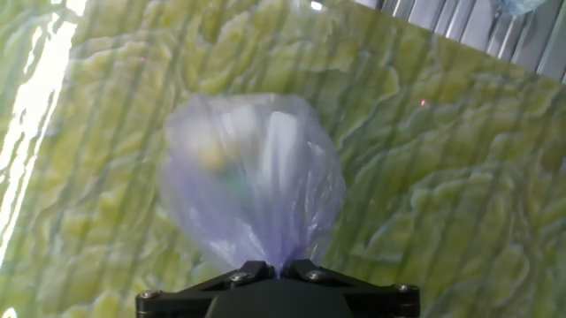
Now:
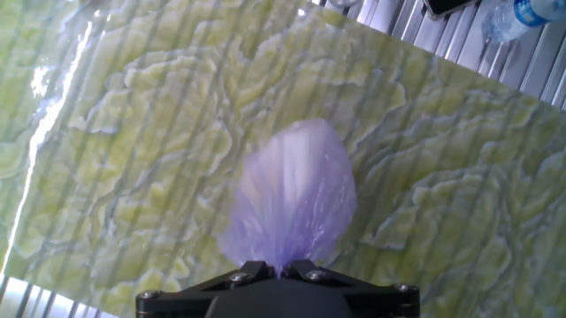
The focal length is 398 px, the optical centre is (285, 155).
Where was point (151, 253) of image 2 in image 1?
[106, 273]
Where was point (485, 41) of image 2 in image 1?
[495, 15]
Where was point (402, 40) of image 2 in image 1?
[394, 16]
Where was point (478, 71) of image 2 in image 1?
[487, 50]
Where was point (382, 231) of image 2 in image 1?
[376, 241]
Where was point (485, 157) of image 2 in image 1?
[497, 152]
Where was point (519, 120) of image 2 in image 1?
[537, 107]
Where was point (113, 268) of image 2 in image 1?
[62, 292]
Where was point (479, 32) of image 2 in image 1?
[487, 5]
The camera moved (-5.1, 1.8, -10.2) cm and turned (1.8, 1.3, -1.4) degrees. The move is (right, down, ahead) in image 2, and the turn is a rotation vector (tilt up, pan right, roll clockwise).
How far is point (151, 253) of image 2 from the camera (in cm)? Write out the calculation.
In image 1: (106, 273)
Lens distortion: small
With the camera's turn undone = (106, 273) rotated by (-1.8, -1.3, 1.4) degrees = (90, 283)
Parallax in x = 90 - 151 = -61 px
Pixels from centre = 90 - 285 = -195 px
Depth = (focal length * move right - pixels from centre * move ahead) / parallax = (398 * (-5.1) - (-195) * (-10.2)) / (-61) = (-2029.8 - 1989) / (-61) = -4018.8 / (-61) = 65.9 cm
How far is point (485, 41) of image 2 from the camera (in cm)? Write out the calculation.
In image 1: (495, 15)
Lens distortion: small
With the camera's turn undone = (495, 15) rotated by (-1.8, -1.3, 1.4) degrees = (485, 35)
Parallax in y = 35 - 41 = -6 px, too small to triangulate
Estimated depth: about 67.3 cm
